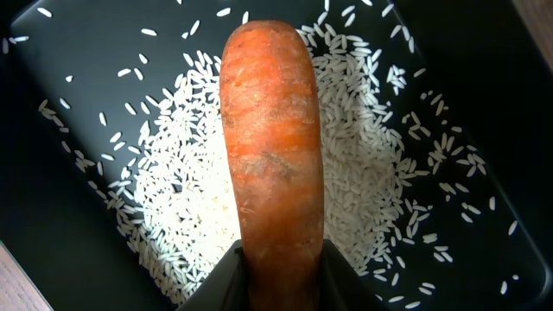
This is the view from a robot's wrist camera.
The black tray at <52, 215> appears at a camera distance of 4.7 inches.
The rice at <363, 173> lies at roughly 5.0 inches from the camera.
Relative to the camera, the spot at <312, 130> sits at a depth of 3.0 inches.
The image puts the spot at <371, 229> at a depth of 5.2 inches.
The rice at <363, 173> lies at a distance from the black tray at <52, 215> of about 5.4 inches.
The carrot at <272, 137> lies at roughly 2.9 inches from the camera.
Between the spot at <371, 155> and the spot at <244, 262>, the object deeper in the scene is the spot at <371, 155>.
